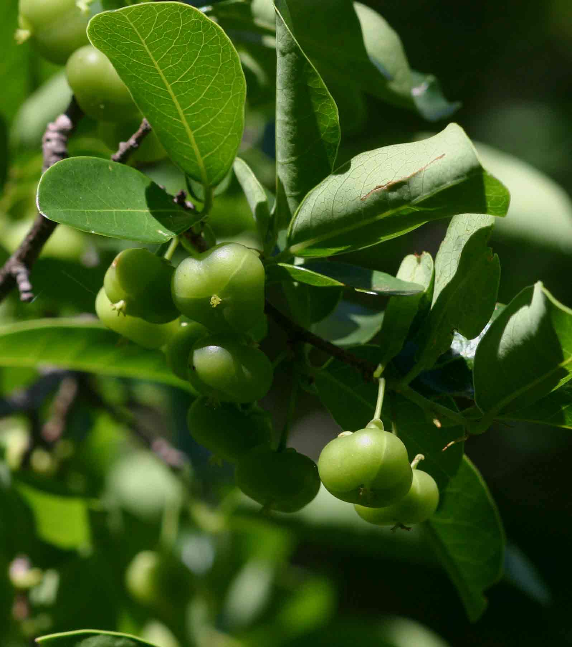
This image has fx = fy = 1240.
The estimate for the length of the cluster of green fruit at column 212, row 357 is 47 mm.
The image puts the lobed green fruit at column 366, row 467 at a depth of 176 mm.
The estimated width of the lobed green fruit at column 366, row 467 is 14 mm.
